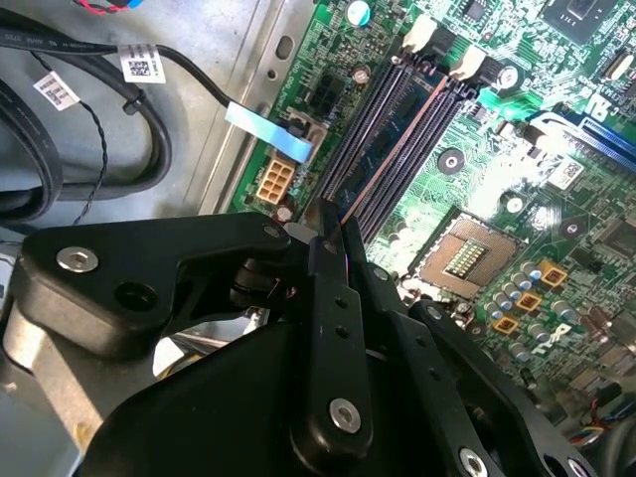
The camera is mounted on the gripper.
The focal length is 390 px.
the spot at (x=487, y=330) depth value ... 225 millimeters.
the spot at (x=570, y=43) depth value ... 151 millimeters.
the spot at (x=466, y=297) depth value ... 210 millimeters.
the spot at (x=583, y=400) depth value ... 235 millimeters.
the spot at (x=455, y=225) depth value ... 188 millimeters.
